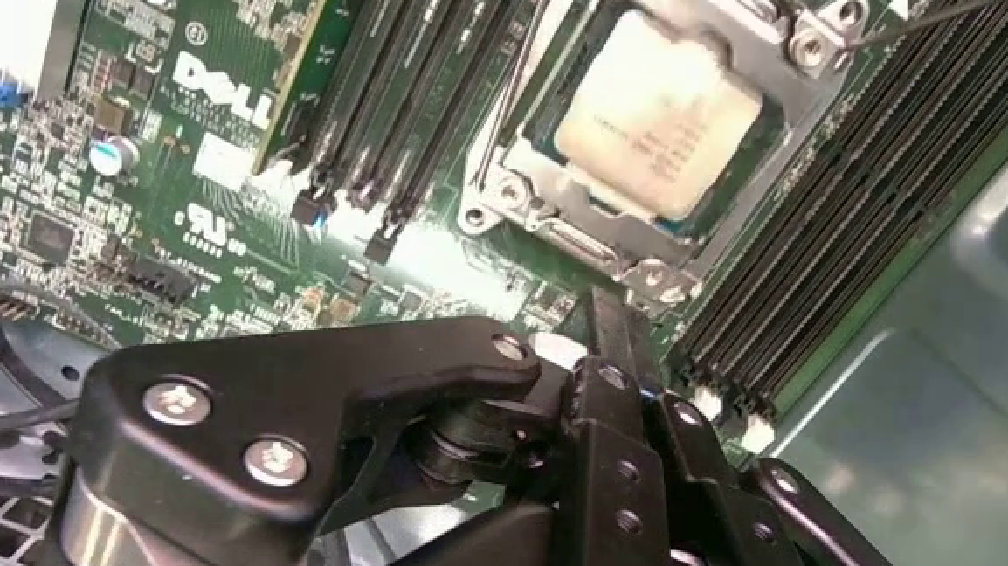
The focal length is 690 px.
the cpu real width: 4.4 cm.
